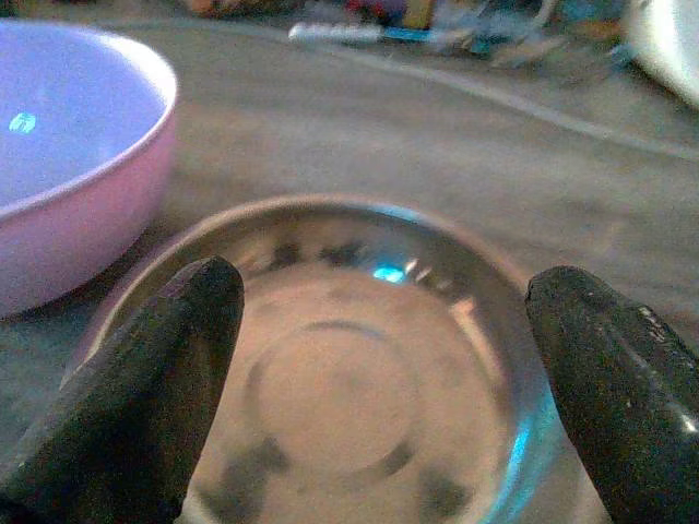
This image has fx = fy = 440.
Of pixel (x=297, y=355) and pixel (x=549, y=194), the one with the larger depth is pixel (x=549, y=194).
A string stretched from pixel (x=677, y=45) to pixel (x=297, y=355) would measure 31.7cm.
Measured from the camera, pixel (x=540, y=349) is 9.4cm away.
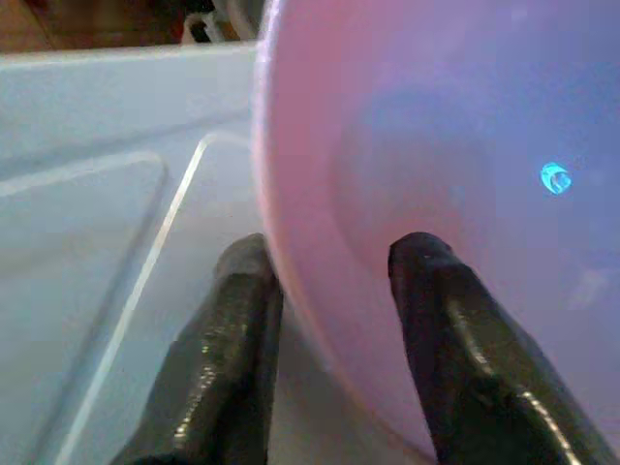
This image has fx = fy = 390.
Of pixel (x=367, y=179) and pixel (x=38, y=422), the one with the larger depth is pixel (x=367, y=179).
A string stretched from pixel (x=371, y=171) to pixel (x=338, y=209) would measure 2.1cm.
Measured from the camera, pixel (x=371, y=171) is 12.4cm away.
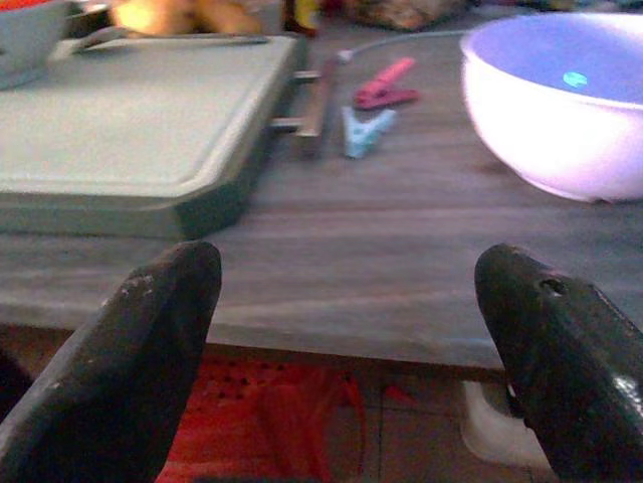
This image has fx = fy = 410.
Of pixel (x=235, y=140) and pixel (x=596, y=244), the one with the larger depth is pixel (x=235, y=140).
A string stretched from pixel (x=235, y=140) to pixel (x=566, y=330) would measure 18.8cm.
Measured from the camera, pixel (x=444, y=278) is 16.3cm away.
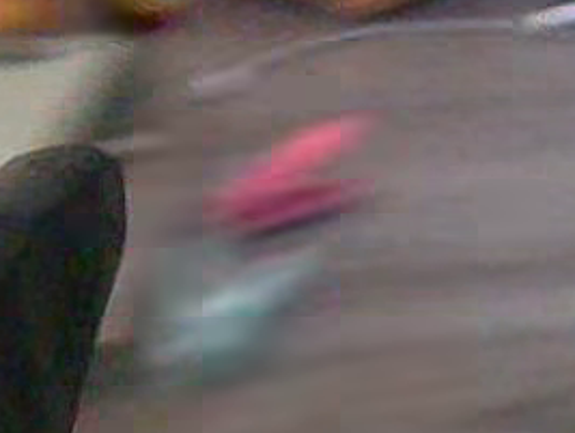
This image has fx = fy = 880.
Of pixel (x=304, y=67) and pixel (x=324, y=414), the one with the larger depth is pixel (x=304, y=67).
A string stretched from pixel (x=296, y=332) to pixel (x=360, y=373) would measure 2.4cm.
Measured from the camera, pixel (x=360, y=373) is 23.1cm away.
